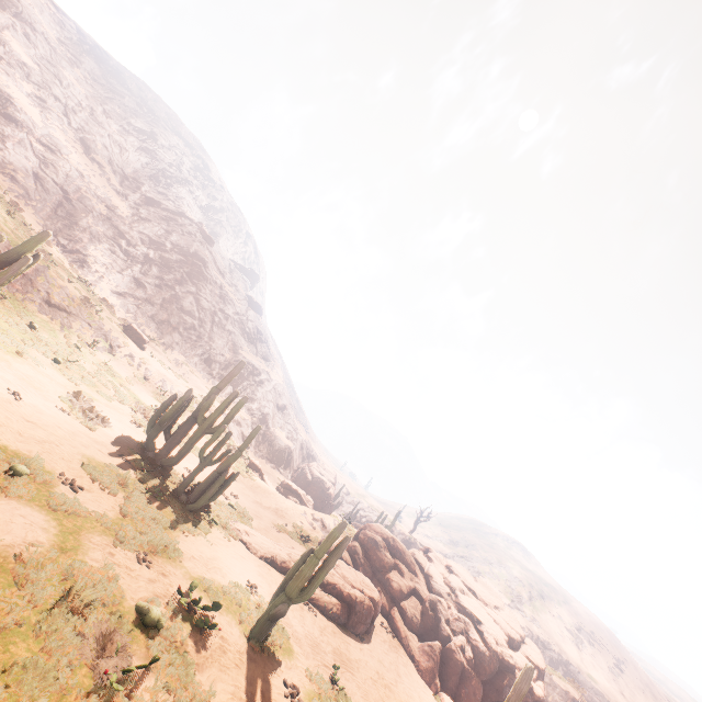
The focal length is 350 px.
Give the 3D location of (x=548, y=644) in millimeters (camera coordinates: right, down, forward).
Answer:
(28221, 41823, 50031)

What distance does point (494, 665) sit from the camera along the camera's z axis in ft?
52.4

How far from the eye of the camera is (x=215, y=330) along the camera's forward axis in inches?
1917

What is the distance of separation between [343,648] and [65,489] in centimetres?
1045

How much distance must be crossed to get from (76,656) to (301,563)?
5.49 metres

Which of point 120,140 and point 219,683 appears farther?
point 120,140

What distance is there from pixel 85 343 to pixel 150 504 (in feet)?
50.6

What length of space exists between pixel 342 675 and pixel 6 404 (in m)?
12.6

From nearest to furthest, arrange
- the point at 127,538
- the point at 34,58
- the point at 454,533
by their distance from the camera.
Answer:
the point at 127,538
the point at 34,58
the point at 454,533

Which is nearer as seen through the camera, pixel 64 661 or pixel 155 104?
pixel 64 661

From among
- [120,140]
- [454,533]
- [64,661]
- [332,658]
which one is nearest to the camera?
[64,661]

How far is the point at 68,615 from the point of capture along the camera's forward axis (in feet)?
17.9

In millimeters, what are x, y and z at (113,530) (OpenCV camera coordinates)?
(-5687, 4295, 8406)

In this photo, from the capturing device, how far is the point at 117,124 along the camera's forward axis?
61.5 metres

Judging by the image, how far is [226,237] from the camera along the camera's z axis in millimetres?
76500

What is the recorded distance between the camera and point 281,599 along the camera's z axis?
9023 mm

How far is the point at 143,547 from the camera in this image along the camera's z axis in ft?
28.5

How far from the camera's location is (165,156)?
224 ft

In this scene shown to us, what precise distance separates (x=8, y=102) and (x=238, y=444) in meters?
44.3

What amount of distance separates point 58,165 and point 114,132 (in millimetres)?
26343

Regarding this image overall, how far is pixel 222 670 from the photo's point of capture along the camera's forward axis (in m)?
7.16

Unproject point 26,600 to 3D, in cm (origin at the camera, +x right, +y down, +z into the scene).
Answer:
(-497, 383, 539)

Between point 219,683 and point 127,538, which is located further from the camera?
point 127,538
